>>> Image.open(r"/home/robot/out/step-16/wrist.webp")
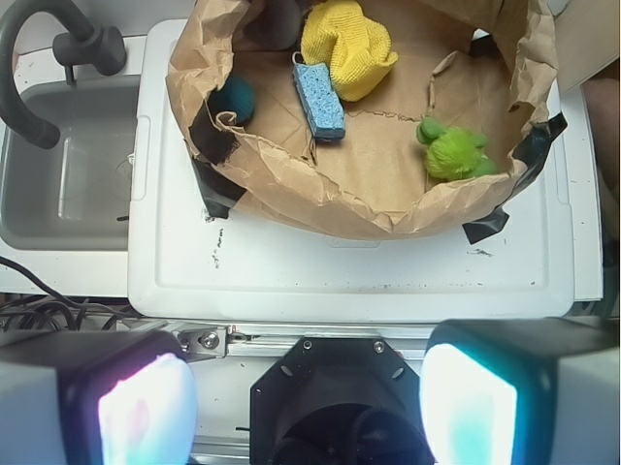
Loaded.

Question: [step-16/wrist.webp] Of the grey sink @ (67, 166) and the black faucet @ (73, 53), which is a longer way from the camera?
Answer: Between the grey sink @ (67, 166) and the black faucet @ (73, 53), the object deeper in the scene is the grey sink.

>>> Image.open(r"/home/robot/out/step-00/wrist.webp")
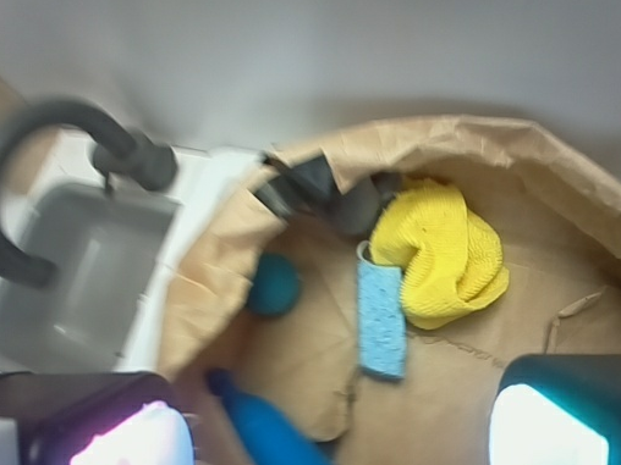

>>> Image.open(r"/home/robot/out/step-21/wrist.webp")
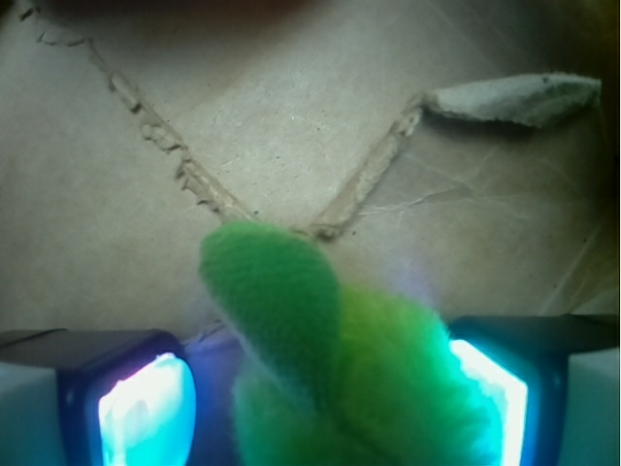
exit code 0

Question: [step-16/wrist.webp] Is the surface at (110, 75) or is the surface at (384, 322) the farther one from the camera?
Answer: In terms of distance to the camera, between the surface at (110, 75) and the surface at (384, 322) the larger belongs to the surface at (110, 75).

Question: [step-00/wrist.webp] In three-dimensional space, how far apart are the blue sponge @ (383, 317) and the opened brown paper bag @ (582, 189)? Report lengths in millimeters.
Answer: A straight line from the blue sponge @ (383, 317) to the opened brown paper bag @ (582, 189) would be 122 millimetres long.

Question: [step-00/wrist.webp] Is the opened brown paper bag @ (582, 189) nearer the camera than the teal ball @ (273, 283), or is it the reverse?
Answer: Measured from the camera, the closer of the opened brown paper bag @ (582, 189) and the teal ball @ (273, 283) is the opened brown paper bag.

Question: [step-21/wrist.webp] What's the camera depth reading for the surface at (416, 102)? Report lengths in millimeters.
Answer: The distance from the camera to the surface at (416, 102) is 66 millimetres.

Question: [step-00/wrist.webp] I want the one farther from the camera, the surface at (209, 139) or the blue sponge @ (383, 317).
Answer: Of the surface at (209, 139) and the blue sponge @ (383, 317), the more distant from the viewpoint is the surface at (209, 139).

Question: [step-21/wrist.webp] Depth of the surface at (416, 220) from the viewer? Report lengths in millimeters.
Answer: Relative to the camera, the surface at (416, 220) sits at a depth of 62 millimetres.

